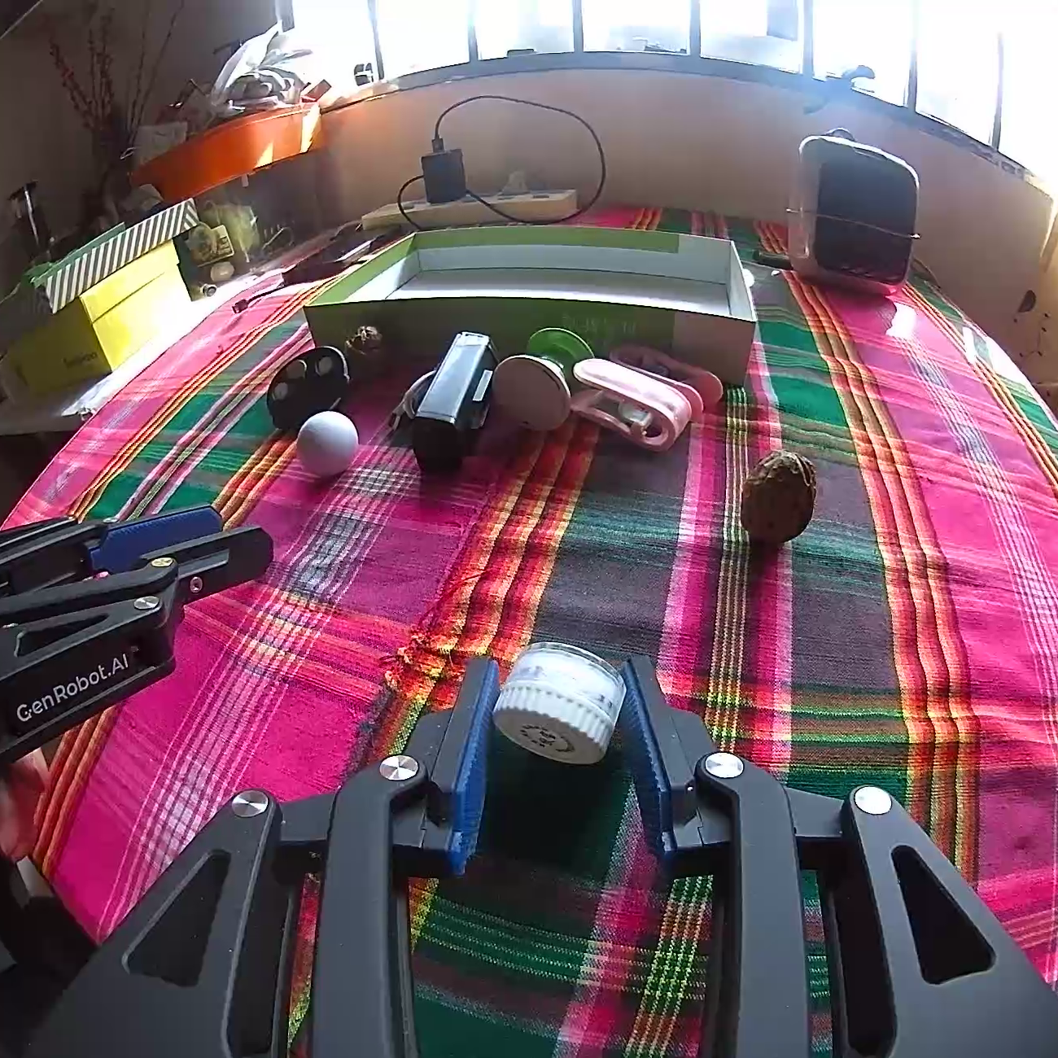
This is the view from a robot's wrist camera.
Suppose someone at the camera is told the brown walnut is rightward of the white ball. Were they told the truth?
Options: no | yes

yes

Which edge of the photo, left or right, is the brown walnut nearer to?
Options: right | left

right

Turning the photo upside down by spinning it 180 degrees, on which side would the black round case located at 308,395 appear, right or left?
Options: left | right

right

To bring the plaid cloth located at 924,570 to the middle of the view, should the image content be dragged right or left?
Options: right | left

left

